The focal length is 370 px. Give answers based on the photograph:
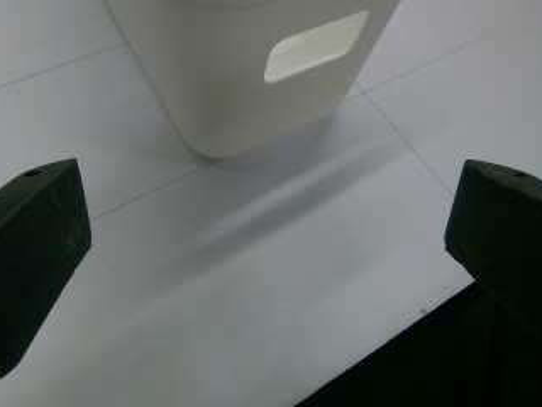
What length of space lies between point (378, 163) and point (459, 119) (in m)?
0.059

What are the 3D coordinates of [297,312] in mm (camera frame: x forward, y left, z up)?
(151, -10, -45)

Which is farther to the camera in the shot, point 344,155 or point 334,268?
point 344,155

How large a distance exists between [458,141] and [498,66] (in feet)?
0.222

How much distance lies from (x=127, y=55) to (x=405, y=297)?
188 mm

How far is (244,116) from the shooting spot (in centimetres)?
14.5

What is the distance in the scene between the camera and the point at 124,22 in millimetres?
183

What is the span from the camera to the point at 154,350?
13.7 centimetres

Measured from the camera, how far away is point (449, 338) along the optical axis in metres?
0.156

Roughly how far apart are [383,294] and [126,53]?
0.597 ft

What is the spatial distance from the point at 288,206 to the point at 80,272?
0.311 feet

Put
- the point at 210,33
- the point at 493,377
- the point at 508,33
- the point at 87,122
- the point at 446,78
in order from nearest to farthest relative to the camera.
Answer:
the point at 210,33, the point at 493,377, the point at 87,122, the point at 446,78, the point at 508,33

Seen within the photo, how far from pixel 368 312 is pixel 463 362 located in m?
0.041

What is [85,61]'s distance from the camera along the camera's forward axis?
193 mm

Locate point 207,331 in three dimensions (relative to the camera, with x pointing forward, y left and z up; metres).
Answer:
(0.143, 0.025, -0.050)

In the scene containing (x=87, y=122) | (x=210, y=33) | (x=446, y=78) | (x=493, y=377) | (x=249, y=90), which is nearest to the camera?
(x=210, y=33)

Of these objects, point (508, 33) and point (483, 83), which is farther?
point (508, 33)

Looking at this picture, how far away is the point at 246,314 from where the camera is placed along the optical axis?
5.83 inches

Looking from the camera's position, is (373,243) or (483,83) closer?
(373,243)

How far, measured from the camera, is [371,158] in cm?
19.0

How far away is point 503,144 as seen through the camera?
0.205 meters

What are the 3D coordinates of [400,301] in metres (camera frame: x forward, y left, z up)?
(0.160, -0.055, -0.041)

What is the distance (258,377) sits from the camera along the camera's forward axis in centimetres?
13.9
